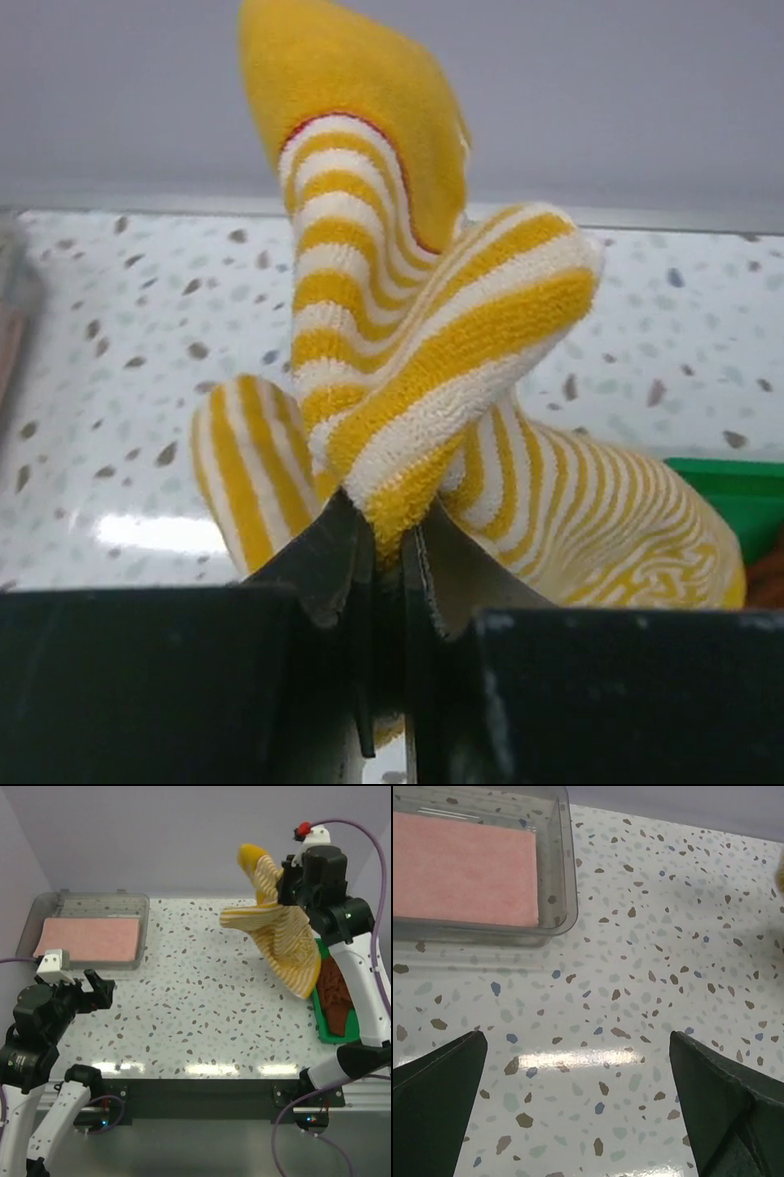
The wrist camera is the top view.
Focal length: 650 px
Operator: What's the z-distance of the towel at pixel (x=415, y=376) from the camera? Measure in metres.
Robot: It's 0.106 metres away.
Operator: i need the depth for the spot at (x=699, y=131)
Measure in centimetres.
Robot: The camera is 53.8 centimetres from the spot at (x=699, y=131).
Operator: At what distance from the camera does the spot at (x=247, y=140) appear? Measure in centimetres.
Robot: The spot at (x=247, y=140) sits about 60.3 centimetres away.
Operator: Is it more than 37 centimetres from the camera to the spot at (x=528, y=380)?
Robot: yes
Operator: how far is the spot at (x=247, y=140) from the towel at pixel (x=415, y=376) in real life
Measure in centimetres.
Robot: I get 56.6 centimetres.
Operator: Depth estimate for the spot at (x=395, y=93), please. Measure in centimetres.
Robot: 14.2 centimetres or so.
